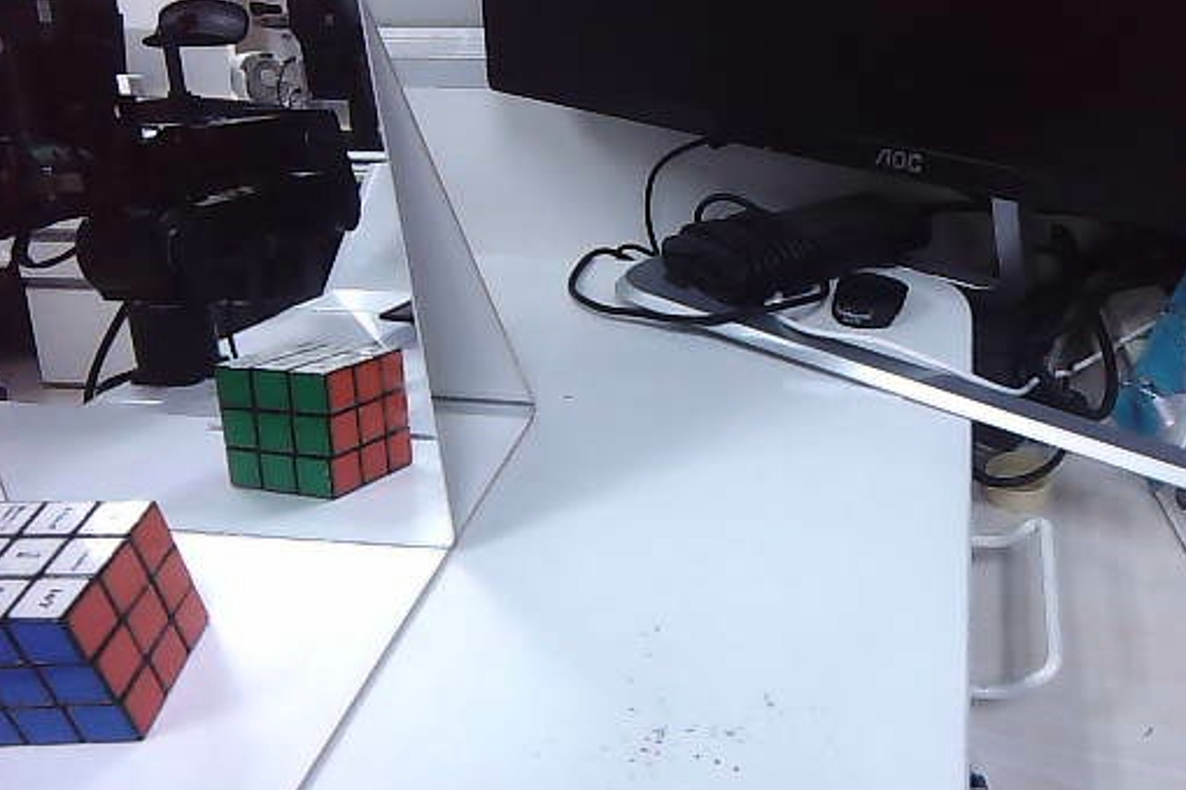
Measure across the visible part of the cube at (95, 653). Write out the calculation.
Physical size ≈ 7.7 cm
Opposite edges: (95, 504), (95, 742)
Size in pixels = 742 − 504 = 238 px
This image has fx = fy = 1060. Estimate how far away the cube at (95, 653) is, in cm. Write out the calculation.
Distance from the camera = focal length × physical size ÷ size in pixels = 1060 × 7.7 ÷ 238 = 34.3 cm
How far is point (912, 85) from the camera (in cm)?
48.7
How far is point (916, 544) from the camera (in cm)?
40.9
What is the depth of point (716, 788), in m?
0.322
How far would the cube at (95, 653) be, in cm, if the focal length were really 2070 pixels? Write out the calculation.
Distance from the camera = focal length × physical size ÷ size in pixels = 2070 × 7.7 ÷ 238 = 67.0 cm
